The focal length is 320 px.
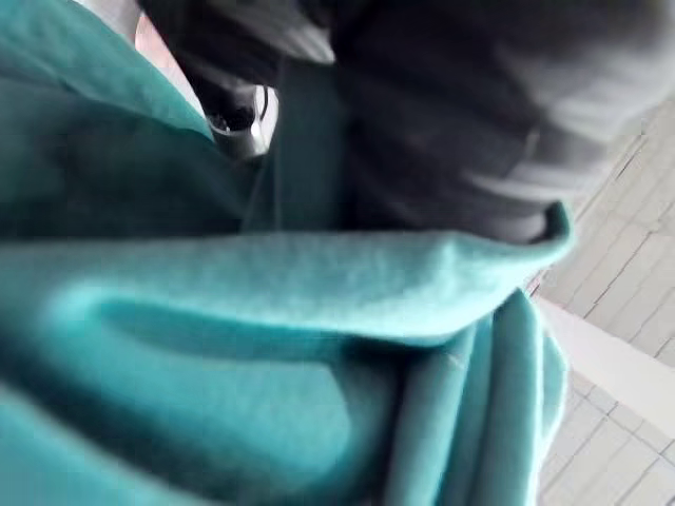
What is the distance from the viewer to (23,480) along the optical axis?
54 mm

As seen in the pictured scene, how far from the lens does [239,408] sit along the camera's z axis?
0.209ft

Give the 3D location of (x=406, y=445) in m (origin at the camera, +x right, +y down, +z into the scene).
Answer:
(0.012, 0.036, 0.063)

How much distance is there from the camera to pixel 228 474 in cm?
6.4

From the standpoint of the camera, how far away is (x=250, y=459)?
0.064 meters

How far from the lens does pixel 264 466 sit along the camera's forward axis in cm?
6.4

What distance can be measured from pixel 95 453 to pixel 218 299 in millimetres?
36

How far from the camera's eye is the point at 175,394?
0.063m

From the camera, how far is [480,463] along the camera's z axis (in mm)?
66

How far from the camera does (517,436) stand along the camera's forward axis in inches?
2.59

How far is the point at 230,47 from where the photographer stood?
86 millimetres

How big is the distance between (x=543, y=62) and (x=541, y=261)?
0.034m

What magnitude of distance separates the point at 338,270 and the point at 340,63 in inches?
1.33

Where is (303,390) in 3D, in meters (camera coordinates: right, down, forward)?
(-0.009, 0.026, 0.065)

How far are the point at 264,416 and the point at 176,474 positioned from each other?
0.065ft

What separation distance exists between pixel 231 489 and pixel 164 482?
1.3cm

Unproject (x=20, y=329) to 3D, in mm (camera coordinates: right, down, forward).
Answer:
(-57, 12, 56)
